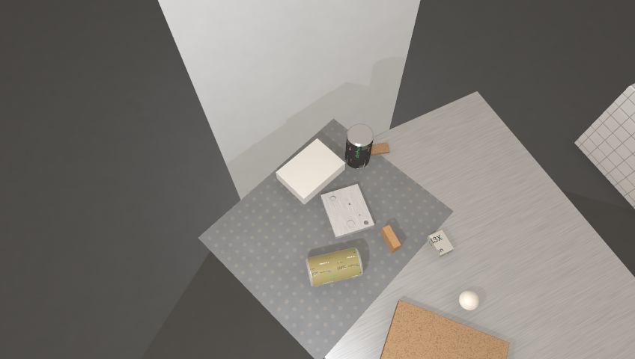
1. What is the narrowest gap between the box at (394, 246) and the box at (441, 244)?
About 0.08 m
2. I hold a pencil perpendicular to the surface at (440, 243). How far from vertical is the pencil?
About 0°
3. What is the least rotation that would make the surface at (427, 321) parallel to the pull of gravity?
About 90°
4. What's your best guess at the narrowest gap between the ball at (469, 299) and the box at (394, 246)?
About 0.17 m
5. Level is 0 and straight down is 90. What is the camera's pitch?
About 63°
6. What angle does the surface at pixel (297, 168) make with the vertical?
About 90°
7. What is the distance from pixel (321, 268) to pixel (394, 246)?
About 0.18 m
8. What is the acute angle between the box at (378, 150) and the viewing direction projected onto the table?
About 83°
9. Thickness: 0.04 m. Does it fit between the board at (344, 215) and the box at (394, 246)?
No
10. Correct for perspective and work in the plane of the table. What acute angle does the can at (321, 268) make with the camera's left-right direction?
About 13°
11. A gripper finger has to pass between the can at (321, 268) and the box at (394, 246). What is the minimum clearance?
About 0.08 m
